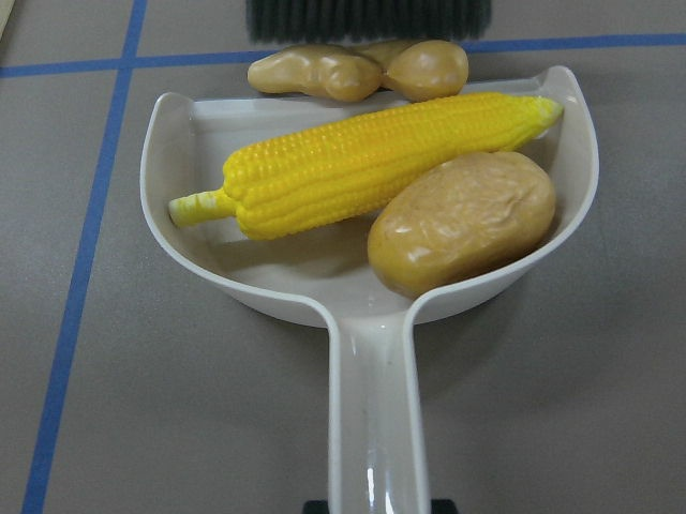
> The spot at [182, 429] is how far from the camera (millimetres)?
237
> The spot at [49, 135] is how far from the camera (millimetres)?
316
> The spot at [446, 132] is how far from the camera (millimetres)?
244
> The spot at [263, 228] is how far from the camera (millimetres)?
241
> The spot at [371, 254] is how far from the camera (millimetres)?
226
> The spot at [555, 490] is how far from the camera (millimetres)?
218
